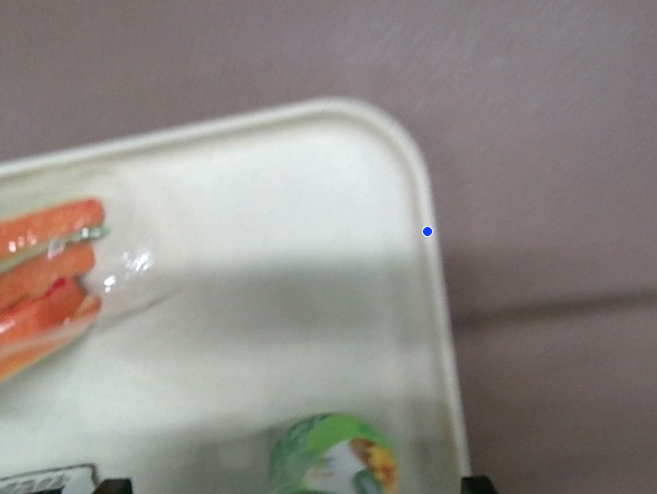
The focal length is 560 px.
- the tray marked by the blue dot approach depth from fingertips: 5.5 centimetres.
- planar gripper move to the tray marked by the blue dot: 4.1 centimetres to the right, 6.8 centimetres up.
